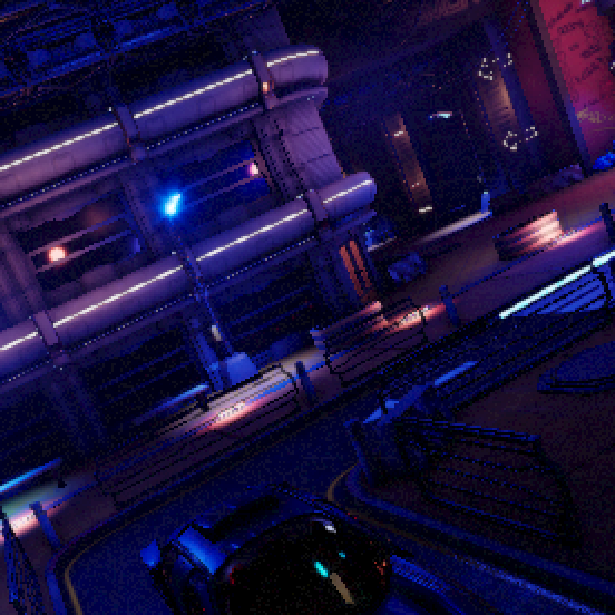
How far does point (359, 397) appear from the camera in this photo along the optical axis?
16.6 metres

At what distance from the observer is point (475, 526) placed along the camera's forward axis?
844 cm

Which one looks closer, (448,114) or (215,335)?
(215,335)

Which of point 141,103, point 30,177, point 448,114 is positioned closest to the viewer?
point 30,177

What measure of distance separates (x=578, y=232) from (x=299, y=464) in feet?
49.2

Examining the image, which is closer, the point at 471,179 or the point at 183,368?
the point at 183,368

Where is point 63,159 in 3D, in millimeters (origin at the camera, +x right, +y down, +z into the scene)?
(-7359, -4333, 21210)

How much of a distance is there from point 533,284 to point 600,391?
9300mm

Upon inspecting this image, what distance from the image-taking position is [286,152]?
25.2m

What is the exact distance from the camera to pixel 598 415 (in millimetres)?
10268

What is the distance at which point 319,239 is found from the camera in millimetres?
24766

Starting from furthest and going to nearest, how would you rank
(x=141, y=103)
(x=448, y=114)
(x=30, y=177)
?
1. (x=448, y=114)
2. (x=141, y=103)
3. (x=30, y=177)

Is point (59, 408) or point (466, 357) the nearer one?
point (466, 357)

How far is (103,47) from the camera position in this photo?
1976 cm

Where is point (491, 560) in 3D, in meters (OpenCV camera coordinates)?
(1.99, 2.83, 7.91)

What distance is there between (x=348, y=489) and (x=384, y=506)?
1.20m

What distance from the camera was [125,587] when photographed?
10979 mm

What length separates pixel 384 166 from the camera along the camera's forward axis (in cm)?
5246

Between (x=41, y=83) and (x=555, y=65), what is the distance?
2731 centimetres

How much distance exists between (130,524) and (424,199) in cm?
3848

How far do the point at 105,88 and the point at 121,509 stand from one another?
1386cm

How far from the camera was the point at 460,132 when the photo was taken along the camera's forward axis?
148 feet

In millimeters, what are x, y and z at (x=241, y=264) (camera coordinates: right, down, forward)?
(-2274, -1309, 23713)
